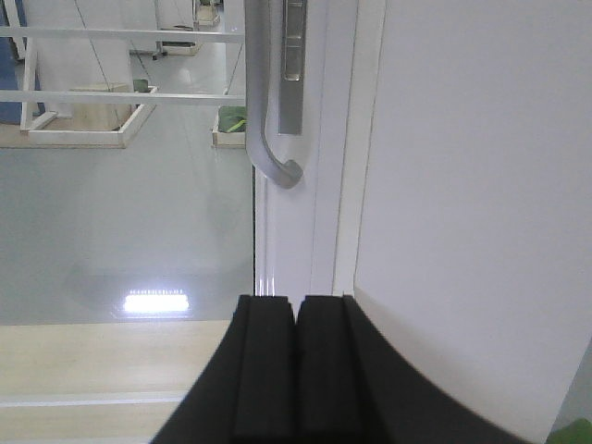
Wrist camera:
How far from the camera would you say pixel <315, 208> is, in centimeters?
58.4 cm, roughly.

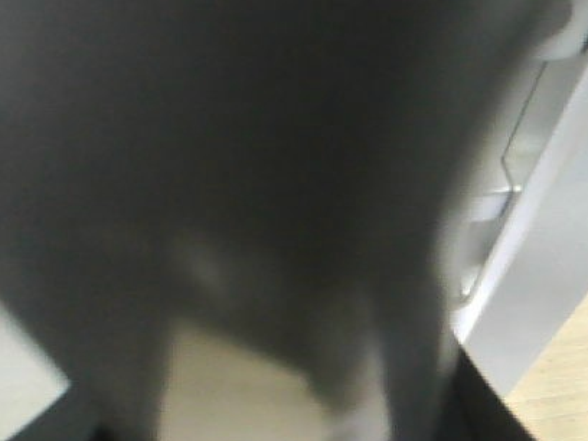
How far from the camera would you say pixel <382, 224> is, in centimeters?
8.7 cm, roughly.

